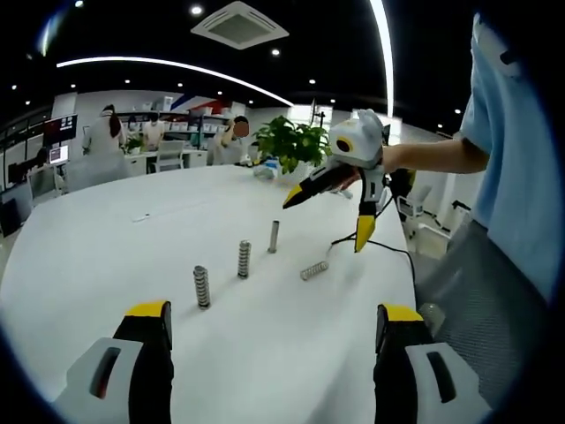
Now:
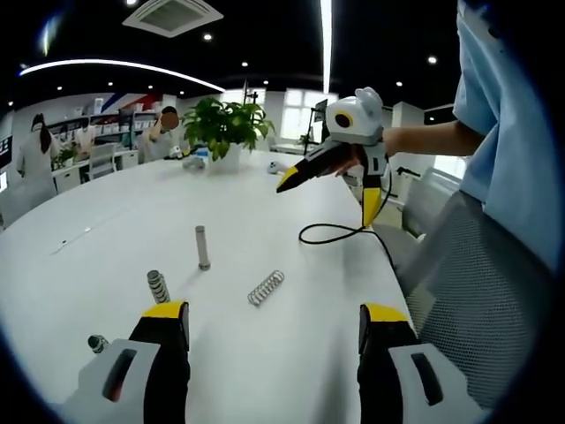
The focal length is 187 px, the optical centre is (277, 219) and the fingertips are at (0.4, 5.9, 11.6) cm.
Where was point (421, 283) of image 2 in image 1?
[434, 300]
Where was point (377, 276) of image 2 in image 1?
[398, 288]
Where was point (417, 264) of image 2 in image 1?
[432, 282]
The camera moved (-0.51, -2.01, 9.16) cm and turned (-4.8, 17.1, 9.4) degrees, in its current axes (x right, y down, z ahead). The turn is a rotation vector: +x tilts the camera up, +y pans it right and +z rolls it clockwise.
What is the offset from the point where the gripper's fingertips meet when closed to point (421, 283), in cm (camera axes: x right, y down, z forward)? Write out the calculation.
Same point in image 1: (434, 300)
Lens distortion: too large to triangulate
Estimated depth ≈ 19.8 cm
Right of the camera ≈ 20.8 cm
Down from the camera ≈ 9.2 cm
From the fingertips = (right, down, depth) − fingertips = (20.8, 9.2, 19.8) − (0.4, 5.9, 11.6) = (20.4, 3.3, 8.2) cm
Is that point where the fingertips would close? no
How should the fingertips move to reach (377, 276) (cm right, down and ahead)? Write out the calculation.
Same point in image 1: (398, 288)
Lens distortion: too large to triangulate
Estimated depth ≈ 23.8 cm
Right of the camera ≈ 14.7 cm
Down from the camera ≈ 8.3 cm
From the fingertips = (right, down, depth) − fingertips = (14.7, 8.3, 23.8) − (0.4, 5.9, 11.6) = (14.3, 2.4, 12.2) cm
Is that point where the fingertips would close? no
